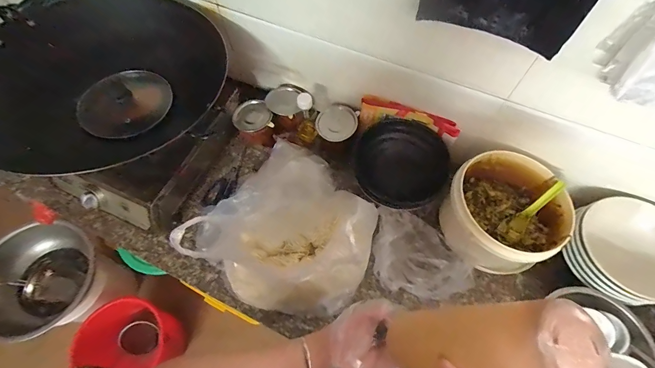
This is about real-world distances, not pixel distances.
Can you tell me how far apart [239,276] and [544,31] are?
1.958ft

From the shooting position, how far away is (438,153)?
680 mm

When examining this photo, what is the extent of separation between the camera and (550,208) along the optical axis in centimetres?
60.6

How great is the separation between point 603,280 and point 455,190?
30.1 cm

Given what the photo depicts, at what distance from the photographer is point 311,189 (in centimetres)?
62.9

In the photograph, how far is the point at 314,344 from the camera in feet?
1.449

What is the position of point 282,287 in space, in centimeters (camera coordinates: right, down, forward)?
(-7.7, 17.9, 55.6)

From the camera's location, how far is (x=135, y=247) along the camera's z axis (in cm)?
70.3

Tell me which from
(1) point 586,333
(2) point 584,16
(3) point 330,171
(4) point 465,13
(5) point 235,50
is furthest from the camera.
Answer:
(5) point 235,50

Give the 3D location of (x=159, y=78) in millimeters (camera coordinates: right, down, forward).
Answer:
(-355, -223, 679)

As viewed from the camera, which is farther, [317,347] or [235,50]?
[235,50]

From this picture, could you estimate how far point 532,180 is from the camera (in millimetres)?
626

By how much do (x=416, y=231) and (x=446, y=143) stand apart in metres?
0.192

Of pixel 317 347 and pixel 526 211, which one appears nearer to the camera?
pixel 317 347

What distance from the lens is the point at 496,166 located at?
0.639 m

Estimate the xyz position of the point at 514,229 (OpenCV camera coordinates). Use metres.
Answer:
(0.357, 0.088, 0.612)

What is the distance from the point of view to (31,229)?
1.141 metres

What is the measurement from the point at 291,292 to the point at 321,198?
0.184 m

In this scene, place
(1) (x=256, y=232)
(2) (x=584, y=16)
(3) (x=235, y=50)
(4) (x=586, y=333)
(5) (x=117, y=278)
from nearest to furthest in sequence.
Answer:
(4) (x=586, y=333) < (2) (x=584, y=16) < (1) (x=256, y=232) < (3) (x=235, y=50) < (5) (x=117, y=278)

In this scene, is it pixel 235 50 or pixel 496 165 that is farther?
pixel 235 50

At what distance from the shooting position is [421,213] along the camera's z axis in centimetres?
71.6

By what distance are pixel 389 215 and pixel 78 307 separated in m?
1.104

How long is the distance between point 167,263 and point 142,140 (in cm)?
27.4
